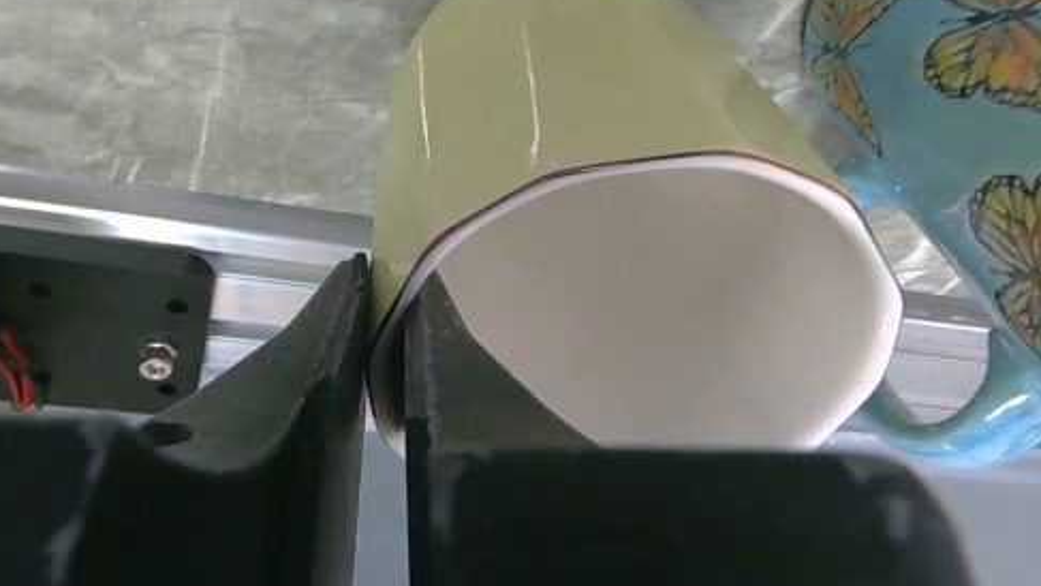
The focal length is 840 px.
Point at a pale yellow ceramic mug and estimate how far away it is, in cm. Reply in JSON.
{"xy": [633, 229], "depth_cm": 18.7}
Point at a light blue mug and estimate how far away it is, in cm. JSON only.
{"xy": [956, 31], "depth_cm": 17.3}
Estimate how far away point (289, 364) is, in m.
0.10
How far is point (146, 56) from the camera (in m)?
0.22
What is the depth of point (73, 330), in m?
0.26
